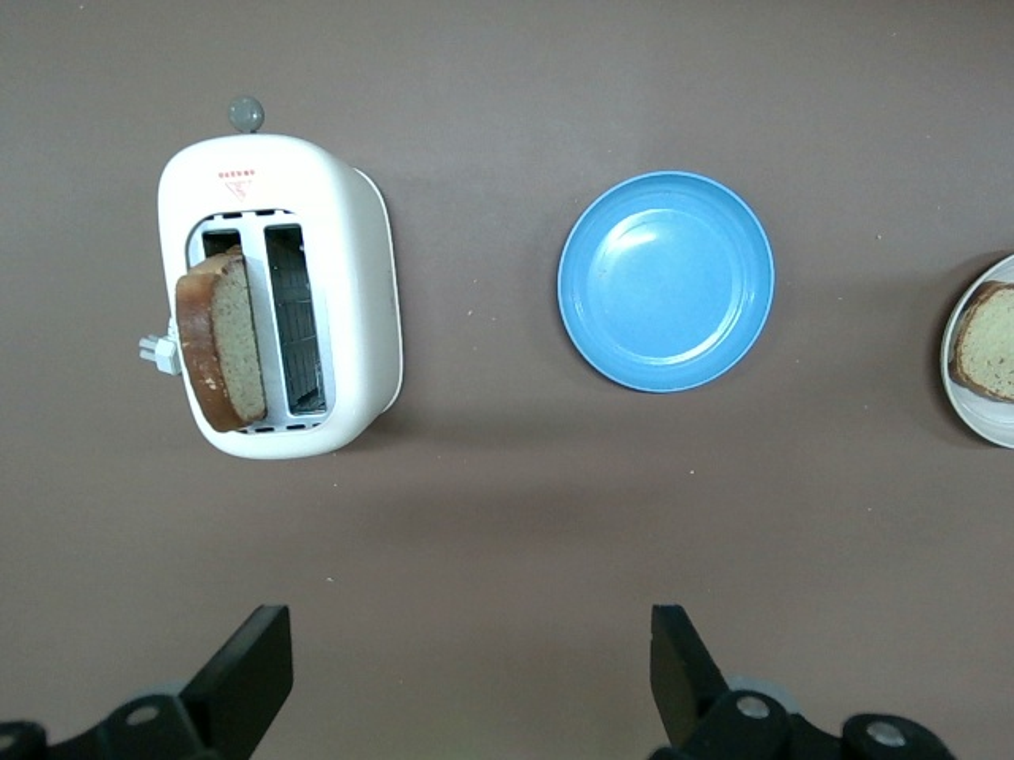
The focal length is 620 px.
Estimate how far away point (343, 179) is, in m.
0.419
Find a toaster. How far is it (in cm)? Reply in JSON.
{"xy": [304, 214], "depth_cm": 40.5}
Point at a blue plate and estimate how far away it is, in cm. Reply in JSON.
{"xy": [667, 265], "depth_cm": 56.9}
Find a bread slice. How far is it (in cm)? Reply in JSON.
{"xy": [213, 292], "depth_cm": 35.3}
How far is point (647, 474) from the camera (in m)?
0.611
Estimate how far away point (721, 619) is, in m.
0.642
